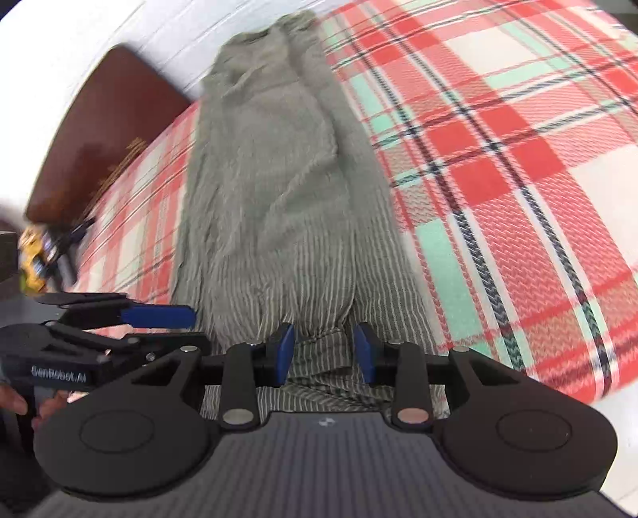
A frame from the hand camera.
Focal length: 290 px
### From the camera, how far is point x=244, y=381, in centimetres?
7.1cm

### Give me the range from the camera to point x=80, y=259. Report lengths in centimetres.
63.0cm

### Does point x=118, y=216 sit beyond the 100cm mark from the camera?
No

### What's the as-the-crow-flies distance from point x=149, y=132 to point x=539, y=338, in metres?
0.768m

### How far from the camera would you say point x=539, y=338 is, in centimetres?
12.7cm

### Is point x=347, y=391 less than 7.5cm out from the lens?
No

